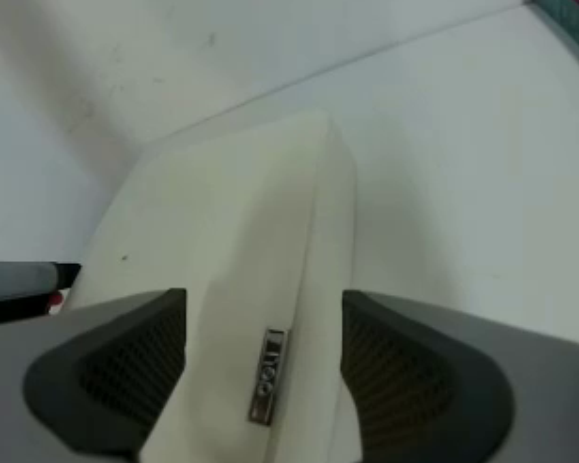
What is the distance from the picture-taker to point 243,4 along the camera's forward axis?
0.797ft

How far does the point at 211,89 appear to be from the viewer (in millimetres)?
364

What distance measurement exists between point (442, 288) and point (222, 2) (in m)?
0.340

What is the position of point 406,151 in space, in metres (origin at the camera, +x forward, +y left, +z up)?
(0.218, -0.096, 0.060)

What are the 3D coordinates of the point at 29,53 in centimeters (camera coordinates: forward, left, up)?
(33.2, 49.5, 30.2)

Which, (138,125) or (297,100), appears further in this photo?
(138,125)

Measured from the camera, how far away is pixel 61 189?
0.720 m

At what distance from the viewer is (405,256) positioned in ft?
0.629

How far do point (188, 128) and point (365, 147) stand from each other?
0.332 m

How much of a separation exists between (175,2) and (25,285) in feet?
1.086

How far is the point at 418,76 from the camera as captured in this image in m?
0.236

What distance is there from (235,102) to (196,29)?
0.405 feet

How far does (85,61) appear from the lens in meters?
0.342

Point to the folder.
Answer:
(254, 226)

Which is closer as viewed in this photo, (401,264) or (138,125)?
(401,264)

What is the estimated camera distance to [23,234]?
0.635m

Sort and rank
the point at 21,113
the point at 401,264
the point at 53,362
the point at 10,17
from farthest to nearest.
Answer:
the point at 21,113 > the point at 10,17 > the point at 401,264 > the point at 53,362

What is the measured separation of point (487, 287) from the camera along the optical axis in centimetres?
15.8
